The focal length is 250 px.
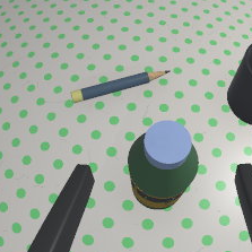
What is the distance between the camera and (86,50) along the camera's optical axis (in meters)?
0.361

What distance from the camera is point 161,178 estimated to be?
0.561 feet

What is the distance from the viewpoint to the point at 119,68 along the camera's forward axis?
0.343 meters

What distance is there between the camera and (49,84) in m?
0.336

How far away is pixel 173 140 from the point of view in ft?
0.519

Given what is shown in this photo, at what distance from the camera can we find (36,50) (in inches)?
14.37

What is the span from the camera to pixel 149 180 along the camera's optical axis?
17.6 cm

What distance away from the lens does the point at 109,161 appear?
0.285 meters

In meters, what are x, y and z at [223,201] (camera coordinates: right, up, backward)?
(0.101, -0.087, -0.256)

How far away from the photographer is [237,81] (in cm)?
27.2
